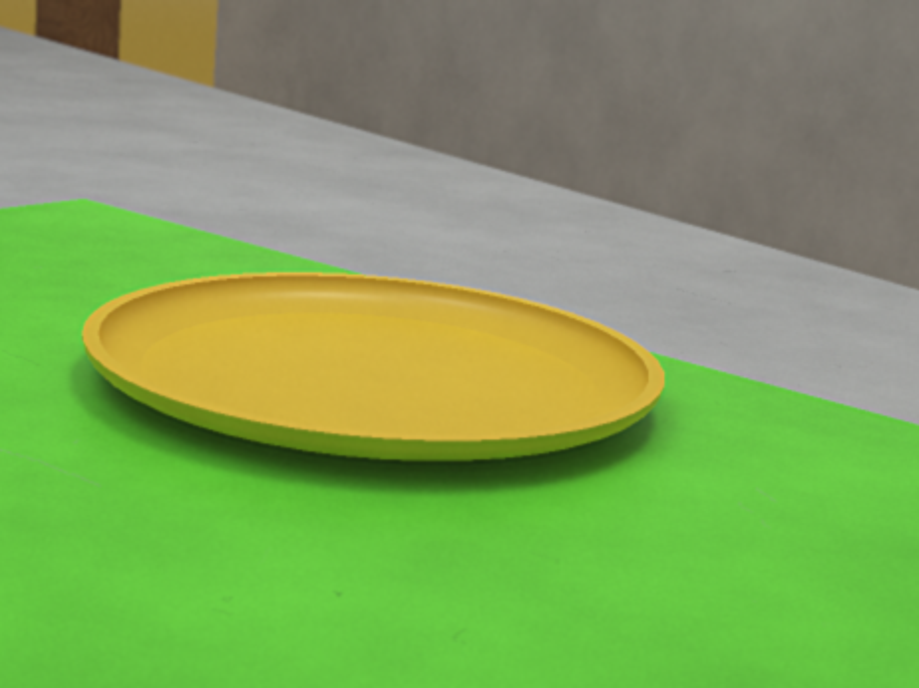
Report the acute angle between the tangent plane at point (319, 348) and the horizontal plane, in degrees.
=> 0 degrees
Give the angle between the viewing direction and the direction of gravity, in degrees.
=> 74 degrees
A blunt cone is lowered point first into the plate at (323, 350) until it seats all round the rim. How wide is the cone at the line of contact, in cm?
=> 13cm
